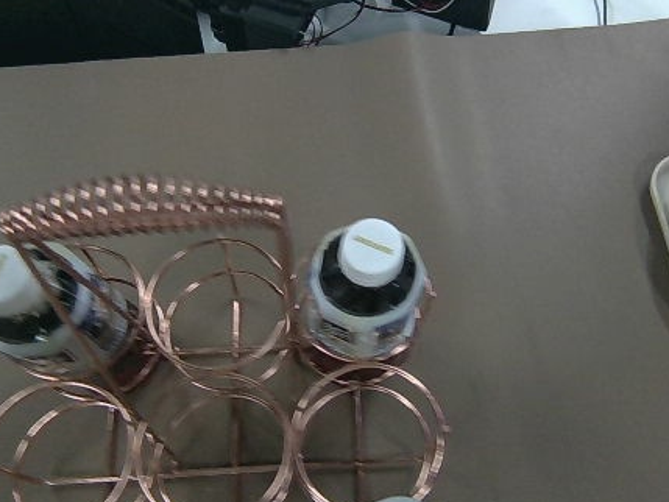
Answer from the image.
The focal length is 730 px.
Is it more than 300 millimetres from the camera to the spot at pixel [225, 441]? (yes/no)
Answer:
Yes.
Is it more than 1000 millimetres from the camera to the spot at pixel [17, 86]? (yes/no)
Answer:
No.
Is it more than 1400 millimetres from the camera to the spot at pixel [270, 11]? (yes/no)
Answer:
No.
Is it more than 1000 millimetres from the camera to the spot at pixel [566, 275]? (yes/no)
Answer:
No.
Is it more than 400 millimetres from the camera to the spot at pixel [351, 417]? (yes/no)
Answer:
Yes.
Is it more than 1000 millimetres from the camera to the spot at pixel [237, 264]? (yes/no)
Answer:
No.
